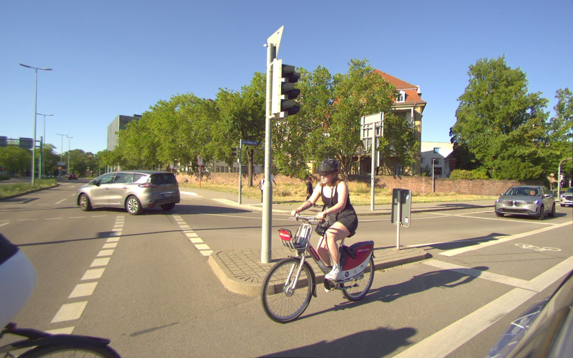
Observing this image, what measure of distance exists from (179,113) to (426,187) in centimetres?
4569

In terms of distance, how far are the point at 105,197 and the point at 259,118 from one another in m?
20.1

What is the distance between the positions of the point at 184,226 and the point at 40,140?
192 feet

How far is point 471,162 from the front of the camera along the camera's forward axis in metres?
69.3

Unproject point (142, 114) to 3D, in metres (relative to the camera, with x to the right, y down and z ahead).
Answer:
(-33.86, -14.24, 71.63)

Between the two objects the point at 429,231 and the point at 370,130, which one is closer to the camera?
the point at 429,231

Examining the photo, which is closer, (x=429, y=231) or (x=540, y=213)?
(x=429, y=231)

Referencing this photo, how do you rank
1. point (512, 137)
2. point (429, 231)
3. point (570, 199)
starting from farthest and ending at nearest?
point (512, 137)
point (570, 199)
point (429, 231)

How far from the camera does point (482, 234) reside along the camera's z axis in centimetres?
901

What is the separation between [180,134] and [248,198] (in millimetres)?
38319

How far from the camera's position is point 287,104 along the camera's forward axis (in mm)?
4597

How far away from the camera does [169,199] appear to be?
11411mm

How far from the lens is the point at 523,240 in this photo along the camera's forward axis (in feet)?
26.0

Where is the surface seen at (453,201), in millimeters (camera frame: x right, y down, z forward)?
(13176, 1928, 22866)

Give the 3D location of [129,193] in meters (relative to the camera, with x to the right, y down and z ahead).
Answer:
(-5.71, 0.64, 11.07)

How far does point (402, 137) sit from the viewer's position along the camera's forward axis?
41998 mm

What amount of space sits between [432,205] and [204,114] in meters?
41.1

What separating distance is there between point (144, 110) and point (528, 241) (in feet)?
251

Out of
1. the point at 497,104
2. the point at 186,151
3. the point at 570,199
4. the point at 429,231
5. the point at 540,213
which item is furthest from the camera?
the point at 186,151

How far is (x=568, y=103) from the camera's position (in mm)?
43540

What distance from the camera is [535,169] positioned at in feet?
136

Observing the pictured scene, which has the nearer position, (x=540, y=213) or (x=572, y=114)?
(x=540, y=213)

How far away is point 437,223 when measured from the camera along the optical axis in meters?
11.6
